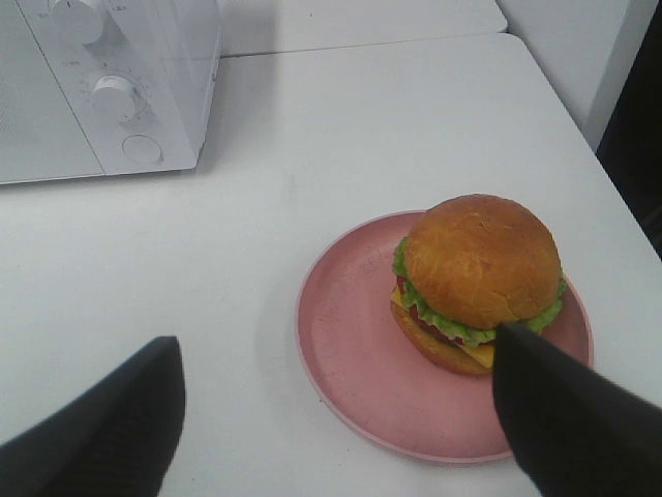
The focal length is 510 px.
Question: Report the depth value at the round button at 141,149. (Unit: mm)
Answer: ~504 mm

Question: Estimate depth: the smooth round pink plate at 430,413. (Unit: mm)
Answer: ~353 mm

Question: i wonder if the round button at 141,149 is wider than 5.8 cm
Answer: no

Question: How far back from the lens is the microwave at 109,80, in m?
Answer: ~0.440 m

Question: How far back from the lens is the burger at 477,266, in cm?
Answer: ~32.1 cm

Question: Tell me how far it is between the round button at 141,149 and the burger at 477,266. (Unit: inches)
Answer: ~13.6 in

